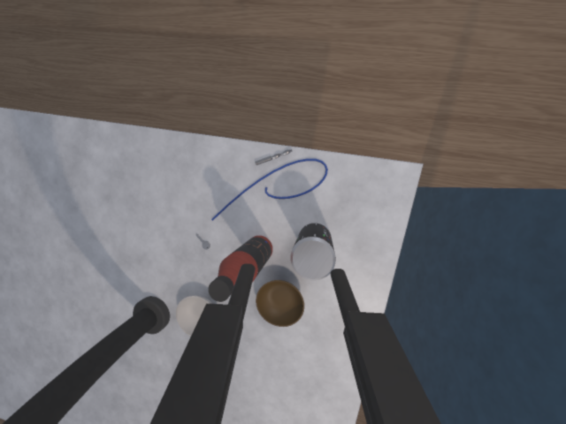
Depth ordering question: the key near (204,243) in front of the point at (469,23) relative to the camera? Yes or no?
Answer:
Yes
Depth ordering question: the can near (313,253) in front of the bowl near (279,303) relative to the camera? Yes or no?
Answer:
Yes
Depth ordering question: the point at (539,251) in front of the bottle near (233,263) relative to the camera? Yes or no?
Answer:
No
